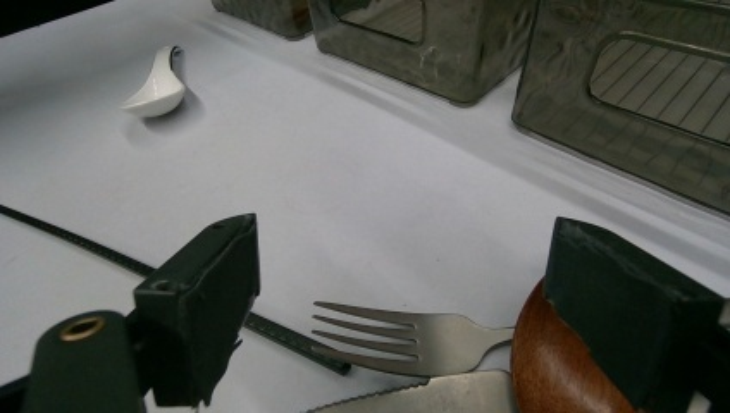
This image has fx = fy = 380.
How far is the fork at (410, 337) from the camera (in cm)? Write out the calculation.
True span: about 2.2 cm
Edge pixels: (408, 373), (413, 313)
Span in the image = sqrt((413 - 408)^2 + (373 - 313)^2) = 60 px
Distance = focal length * true span / span in the image = 380 * 2.2 / 60 = 13.9 cm
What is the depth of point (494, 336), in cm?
13.5
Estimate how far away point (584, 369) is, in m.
0.106
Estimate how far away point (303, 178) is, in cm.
20.6
